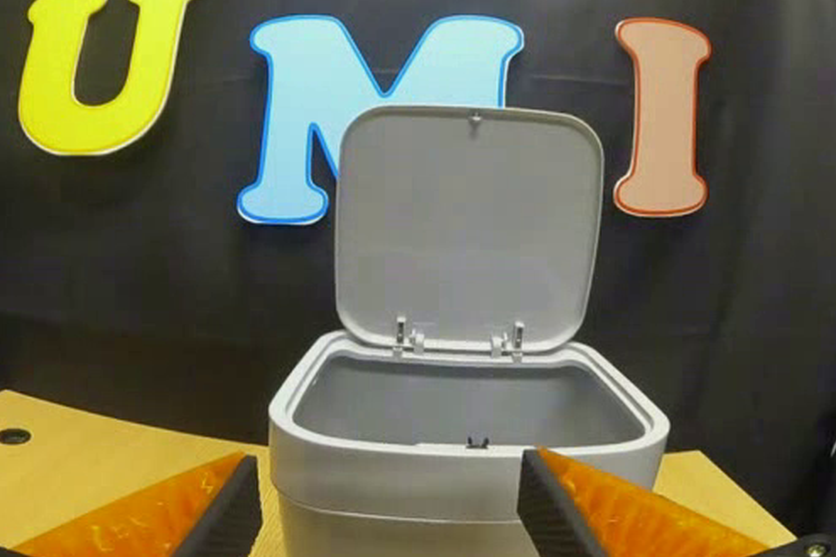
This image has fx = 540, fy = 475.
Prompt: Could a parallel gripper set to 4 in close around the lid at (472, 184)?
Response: no

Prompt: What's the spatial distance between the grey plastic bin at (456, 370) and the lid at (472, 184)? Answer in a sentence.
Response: I'd say 6.3 in.

